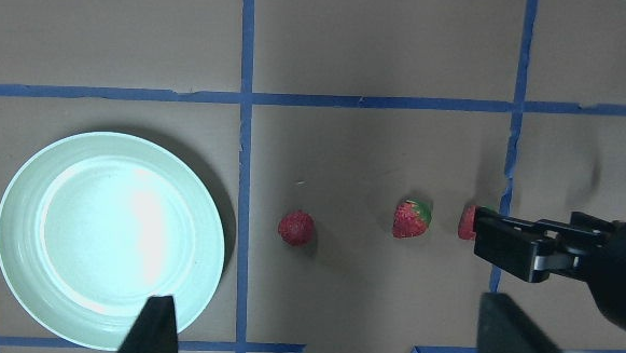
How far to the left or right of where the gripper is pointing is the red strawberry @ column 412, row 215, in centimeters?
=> right: 8.7 cm
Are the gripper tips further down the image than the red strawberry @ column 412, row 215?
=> yes
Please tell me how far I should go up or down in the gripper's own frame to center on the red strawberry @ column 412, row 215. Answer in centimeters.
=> down: 4.2 cm
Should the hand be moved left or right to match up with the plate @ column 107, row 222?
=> left
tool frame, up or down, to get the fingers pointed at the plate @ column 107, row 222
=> down
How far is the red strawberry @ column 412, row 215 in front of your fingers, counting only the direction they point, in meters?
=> around 0.271 m
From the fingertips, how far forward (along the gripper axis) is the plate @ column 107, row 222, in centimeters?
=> around 28.2 cm
